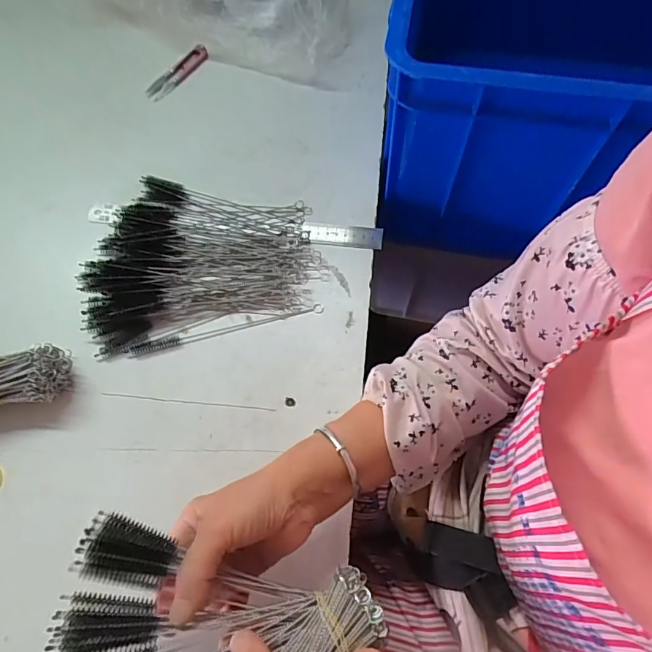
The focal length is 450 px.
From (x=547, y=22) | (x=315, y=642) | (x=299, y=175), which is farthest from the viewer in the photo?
(x=547, y=22)

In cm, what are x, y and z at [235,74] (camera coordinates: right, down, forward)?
(-12.1, -33.8, 60.5)

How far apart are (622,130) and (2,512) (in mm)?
615

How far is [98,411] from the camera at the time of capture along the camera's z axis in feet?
1.395

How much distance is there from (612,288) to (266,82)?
0.513 metres

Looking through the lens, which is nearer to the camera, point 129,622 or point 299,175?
point 129,622

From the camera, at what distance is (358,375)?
432 millimetres

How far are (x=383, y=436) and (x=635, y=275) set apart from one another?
0.612 feet

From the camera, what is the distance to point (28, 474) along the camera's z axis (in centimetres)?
40.6

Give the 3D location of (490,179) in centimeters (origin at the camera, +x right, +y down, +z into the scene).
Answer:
(16.3, -14.6, 44.8)

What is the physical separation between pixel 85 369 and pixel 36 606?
0.199m

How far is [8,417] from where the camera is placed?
0.423m

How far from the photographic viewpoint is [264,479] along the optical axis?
1.022 feet

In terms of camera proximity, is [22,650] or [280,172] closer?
[22,650]

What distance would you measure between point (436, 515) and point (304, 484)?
140mm

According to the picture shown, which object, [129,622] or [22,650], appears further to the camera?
[22,650]

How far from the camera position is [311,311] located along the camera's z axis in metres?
0.460

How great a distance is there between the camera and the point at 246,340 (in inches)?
17.65

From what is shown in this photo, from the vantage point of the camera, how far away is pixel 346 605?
1.005 ft

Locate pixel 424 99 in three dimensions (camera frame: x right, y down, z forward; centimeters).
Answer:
(8.3, -19.2, 38.1)

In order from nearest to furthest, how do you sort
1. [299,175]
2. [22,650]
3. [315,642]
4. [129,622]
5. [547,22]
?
[129,622] → [315,642] → [22,650] → [299,175] → [547,22]

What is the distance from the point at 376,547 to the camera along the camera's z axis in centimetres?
47.0

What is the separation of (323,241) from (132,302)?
204 mm
